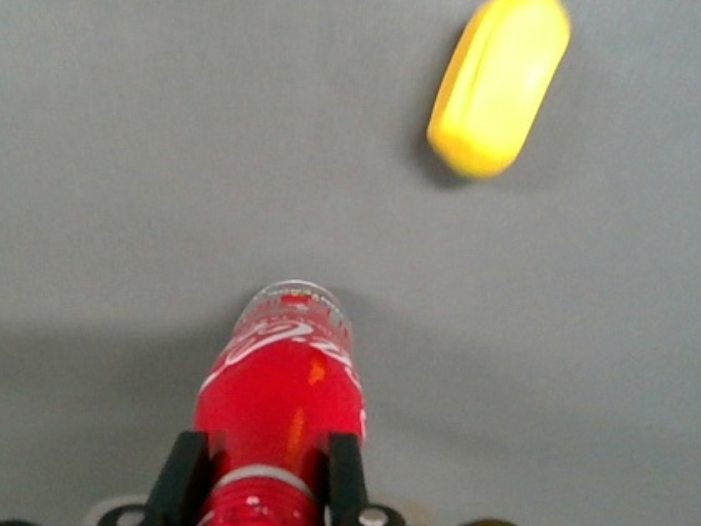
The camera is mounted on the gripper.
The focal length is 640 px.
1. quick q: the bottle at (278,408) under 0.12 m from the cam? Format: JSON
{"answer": false}
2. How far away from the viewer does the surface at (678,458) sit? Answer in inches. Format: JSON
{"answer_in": 13.6}
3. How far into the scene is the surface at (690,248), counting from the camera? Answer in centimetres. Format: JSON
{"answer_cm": 32.7}
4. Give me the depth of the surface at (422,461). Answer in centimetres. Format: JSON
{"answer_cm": 33.2}
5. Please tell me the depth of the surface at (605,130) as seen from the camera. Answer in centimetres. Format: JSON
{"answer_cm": 31.4}
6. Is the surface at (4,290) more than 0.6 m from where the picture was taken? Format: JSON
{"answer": false}
